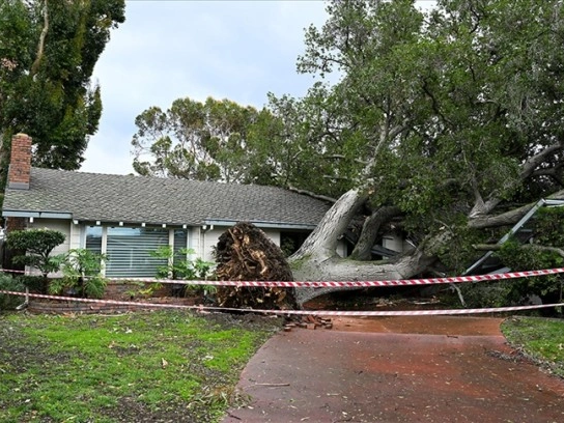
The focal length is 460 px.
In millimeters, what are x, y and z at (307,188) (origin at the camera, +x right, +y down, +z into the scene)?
(1073, -979, 19309)

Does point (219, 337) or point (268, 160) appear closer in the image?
point (219, 337)

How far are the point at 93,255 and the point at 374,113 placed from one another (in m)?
8.75

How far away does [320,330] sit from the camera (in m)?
8.84

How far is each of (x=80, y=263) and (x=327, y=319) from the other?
5.53 m

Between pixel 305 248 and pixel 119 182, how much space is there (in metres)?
6.89

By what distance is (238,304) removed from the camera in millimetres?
9398

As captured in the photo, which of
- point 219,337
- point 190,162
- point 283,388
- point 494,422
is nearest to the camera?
point 494,422

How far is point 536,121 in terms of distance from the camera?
11.9 meters

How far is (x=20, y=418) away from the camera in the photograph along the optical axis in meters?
3.75

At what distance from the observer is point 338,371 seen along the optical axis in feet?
19.2

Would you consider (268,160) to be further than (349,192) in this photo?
Yes

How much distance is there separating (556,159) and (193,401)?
13.7m

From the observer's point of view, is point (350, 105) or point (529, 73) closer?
point (529, 73)

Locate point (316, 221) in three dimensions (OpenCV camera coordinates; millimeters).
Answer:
(1215, 342, 16023)

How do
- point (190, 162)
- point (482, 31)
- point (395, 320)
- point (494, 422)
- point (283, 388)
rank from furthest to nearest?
1. point (190, 162)
2. point (482, 31)
3. point (395, 320)
4. point (283, 388)
5. point (494, 422)

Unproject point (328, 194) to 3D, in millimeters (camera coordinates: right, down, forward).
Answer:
(1876, -694, 18634)

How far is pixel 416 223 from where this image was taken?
13.4 metres

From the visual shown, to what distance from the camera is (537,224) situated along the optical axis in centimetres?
1183

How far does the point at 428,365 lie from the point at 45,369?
475 centimetres

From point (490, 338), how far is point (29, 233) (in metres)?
9.50

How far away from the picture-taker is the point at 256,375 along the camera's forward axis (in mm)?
5512

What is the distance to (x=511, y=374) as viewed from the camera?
19.4ft
